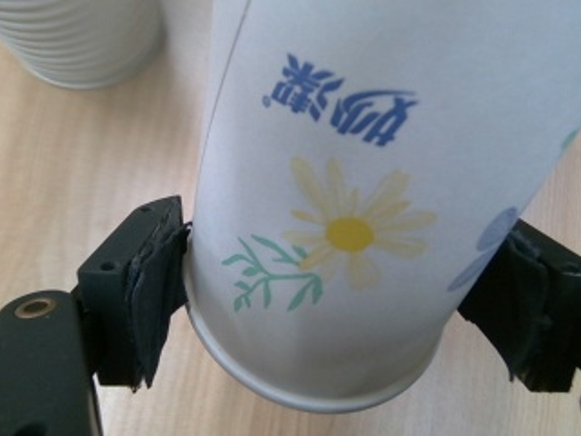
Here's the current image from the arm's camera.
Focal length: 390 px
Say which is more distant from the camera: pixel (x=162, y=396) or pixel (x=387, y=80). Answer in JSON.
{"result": "pixel (x=162, y=396)"}
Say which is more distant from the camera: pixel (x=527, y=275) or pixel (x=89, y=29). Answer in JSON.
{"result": "pixel (x=89, y=29)"}
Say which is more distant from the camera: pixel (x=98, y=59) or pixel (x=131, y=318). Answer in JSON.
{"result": "pixel (x=98, y=59)"}
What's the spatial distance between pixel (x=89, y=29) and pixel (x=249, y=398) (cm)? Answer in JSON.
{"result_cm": 15.8}
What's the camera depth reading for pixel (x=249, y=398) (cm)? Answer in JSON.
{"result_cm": 15.9}
